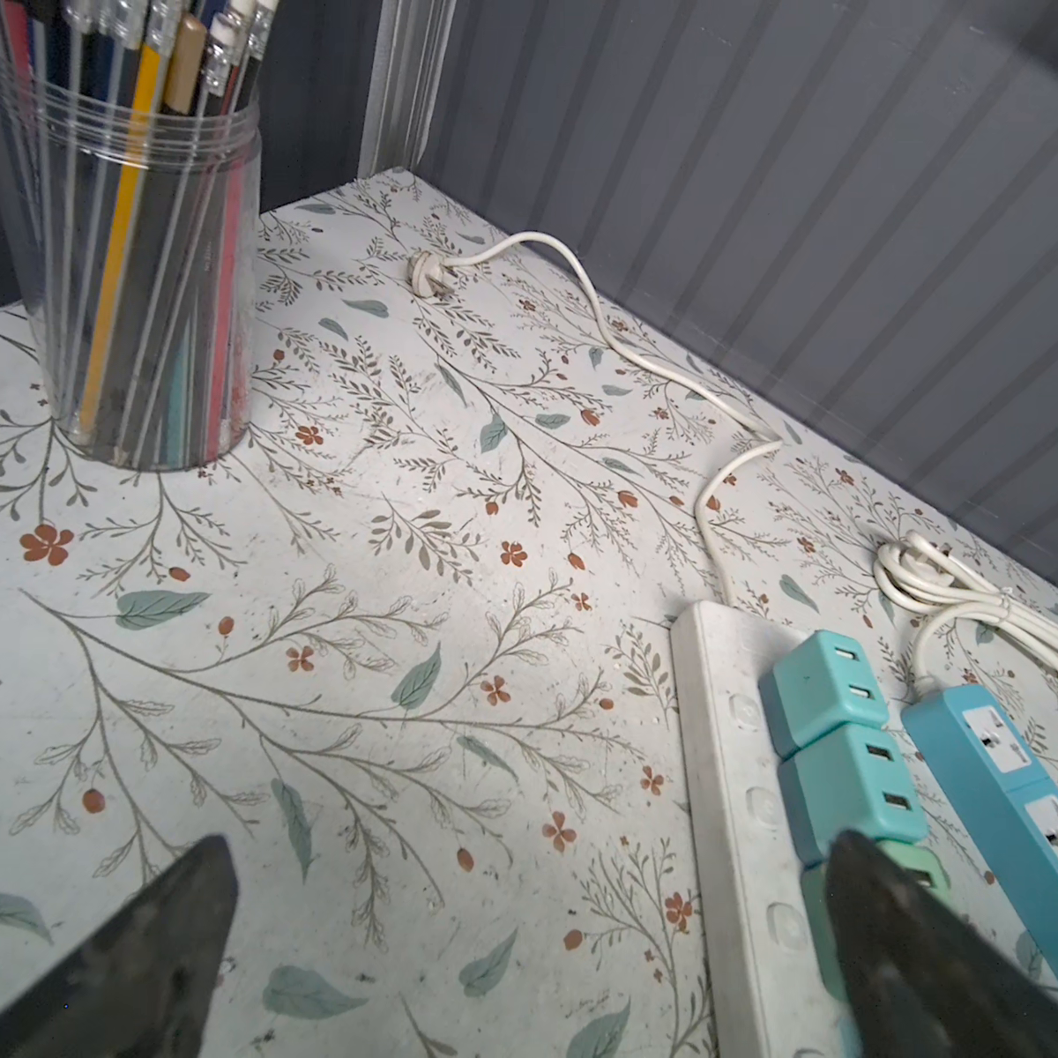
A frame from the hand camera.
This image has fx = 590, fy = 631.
What would you say the width of the blue square socket block at <819, 689> is in centimeters? Around 4.9 cm.
Which is nearest the camera out of the white power strip at <778, 1011> and the blue square socket block at <819, 689>? The white power strip.
